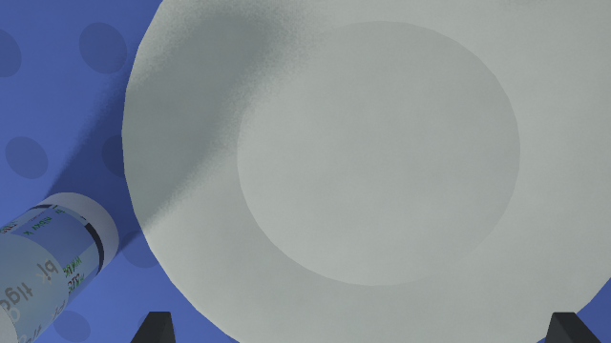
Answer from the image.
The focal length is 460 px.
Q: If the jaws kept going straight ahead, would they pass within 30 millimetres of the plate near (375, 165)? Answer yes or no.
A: yes
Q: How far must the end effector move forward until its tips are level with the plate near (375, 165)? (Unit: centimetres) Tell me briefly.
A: The gripper's remaining advance to be level with the plate near (375, 165) is 10.1 centimetres.
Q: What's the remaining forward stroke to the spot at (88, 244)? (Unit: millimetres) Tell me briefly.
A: The gripper's remaining advance to be level with the spot at (88, 244) is 90 millimetres.
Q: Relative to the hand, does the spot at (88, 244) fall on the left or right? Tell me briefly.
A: The lateral correction needed for the spot at (88, 244) is to the left.
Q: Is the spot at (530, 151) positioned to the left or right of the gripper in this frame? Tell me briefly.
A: Measured against the claw, the spot at (530, 151) lies right.
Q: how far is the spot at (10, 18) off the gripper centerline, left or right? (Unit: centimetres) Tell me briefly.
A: The TCP must translate sideways to align with the spot at (10, 18), by 14.7 centimetres left.
